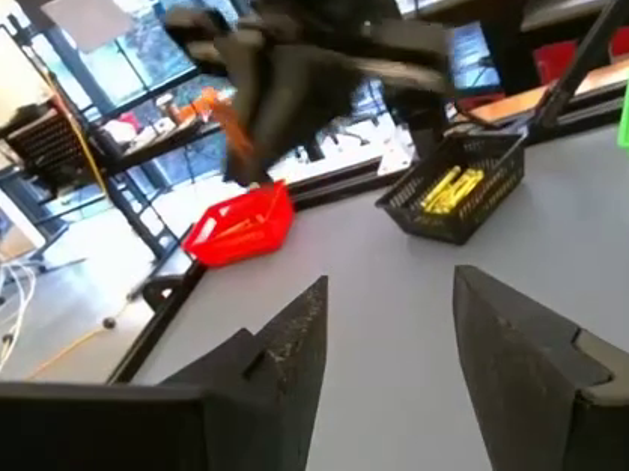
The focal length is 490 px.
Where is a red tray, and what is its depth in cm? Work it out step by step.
Location: (262, 224)
Edges: (183, 245), (292, 211)
Size in pixels = √((292 − 183)² + (245 − 211)²) = 114 px
True size ≈ 16.8 cm
Distance = focal length × true size / size in pixels = 490 × 16.8 / 114 = 72.2 cm
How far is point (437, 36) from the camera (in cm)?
23.2
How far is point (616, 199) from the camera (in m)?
0.466
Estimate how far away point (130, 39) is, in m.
3.438
